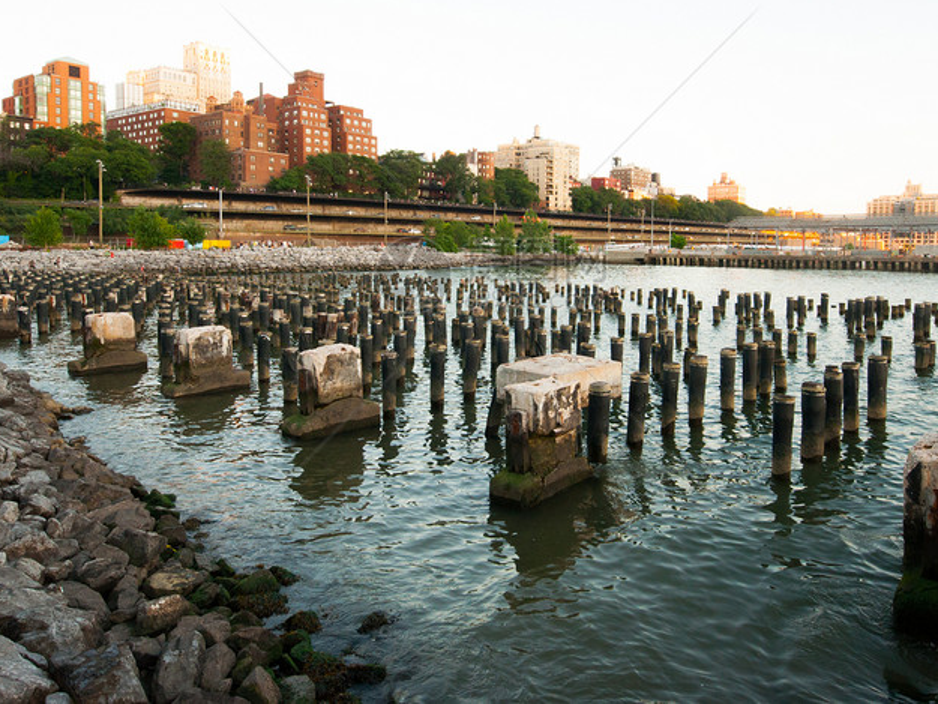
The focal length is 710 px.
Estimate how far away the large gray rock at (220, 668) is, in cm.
565.2
